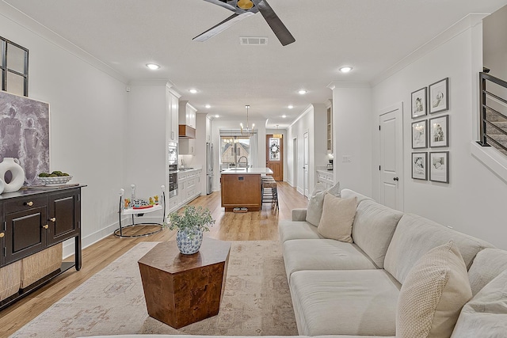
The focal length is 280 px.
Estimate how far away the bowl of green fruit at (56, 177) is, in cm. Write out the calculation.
Edge pixels: (37, 179), (72, 176)
True span ≈ 34.4 cm
Apparent span = √((72 − 37)² + (179 − 176)²) = 35 px
Distance = focal length × true span / apparent span = 280 × 34.4 / 35 = 275.2 cm
